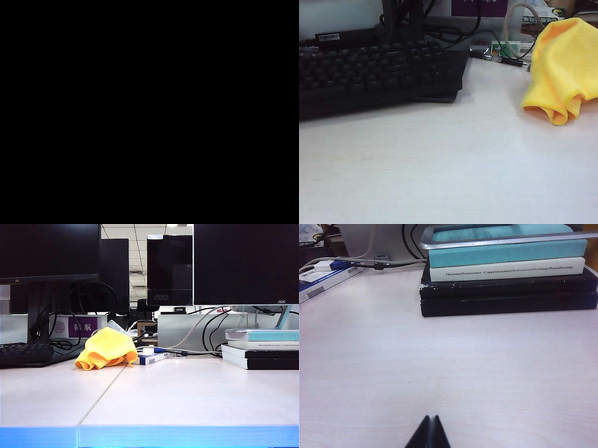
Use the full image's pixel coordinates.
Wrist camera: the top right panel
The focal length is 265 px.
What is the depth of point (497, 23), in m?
0.55
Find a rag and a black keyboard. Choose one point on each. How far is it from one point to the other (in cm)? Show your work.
Rag: at (576, 68), depth ≈ 37.4 cm
Black keyboard: at (346, 76), depth ≈ 39.4 cm
Offset across the image ≈ 33.1 cm
Depth offset = 39.4 - 37.4 = 2.0 cm
Total distance = √(offset across the image² + depth offset²) = √(33.1² + 2.0²) = 33.2 cm
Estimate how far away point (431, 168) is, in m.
0.30
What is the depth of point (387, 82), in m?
0.38
